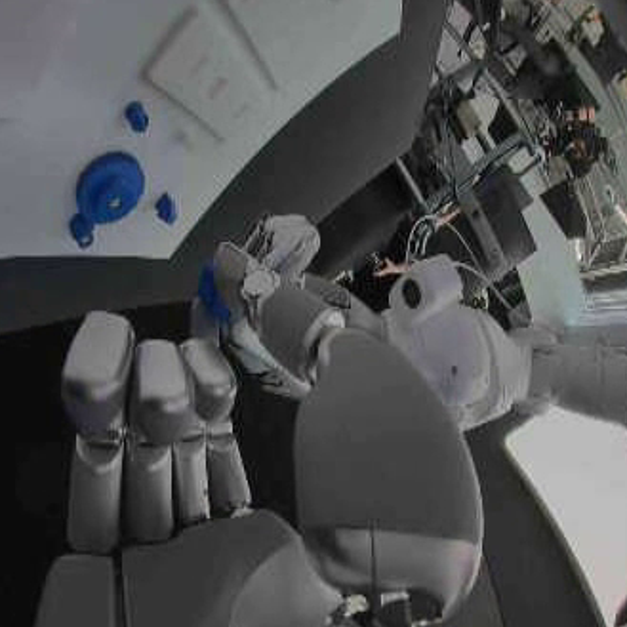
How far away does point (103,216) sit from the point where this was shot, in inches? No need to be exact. 6
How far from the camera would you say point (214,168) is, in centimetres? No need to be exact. 26
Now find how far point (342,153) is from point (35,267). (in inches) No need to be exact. 19
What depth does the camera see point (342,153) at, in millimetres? 444
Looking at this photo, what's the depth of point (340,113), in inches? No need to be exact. 13
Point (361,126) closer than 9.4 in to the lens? No.
